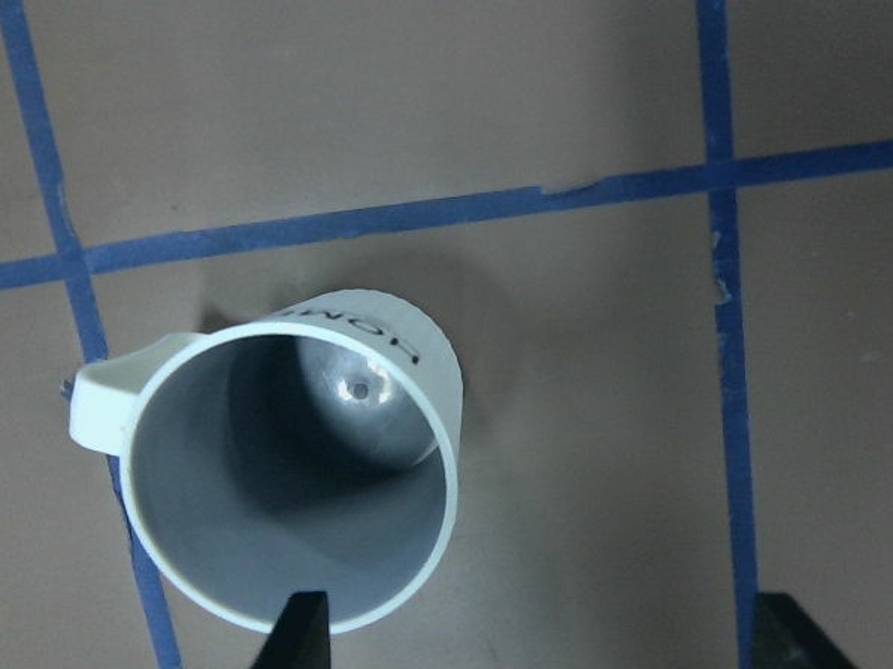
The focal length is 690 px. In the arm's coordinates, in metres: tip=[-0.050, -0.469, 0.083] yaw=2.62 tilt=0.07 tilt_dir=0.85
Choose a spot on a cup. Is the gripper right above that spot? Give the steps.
Cup: pixel (284, 441)
Going straight down, the gripper lands at: (519, 457)
Error right in the picture ≈ -0.089 m
Error up in the picture ≈ 0.011 m
Picture right, in the arm's axes = (cos(yaw), sin(yaw)) = (cos(2.62), sin(2.62)) = (-0.867, 0.498)
Picture up, in the arm's axes = (-sin(yaw), cos(yaw)) = (-0.498, -0.867)
Move = error right · picture right + error up · picture up = -0.089 · (-0.867, 0.498) + 0.011 · (-0.498, -0.867) = (0.072, -0.054) m
Target = tip + move = (-0.050, -0.469) + (0.072, -0.054) = (0.022, -0.523) m
Length of the move = √(0.072² + (-0.054)²) = 0.090 m
Lined up (within 0.02 m)? 0.090 ≥ 0.02, so no
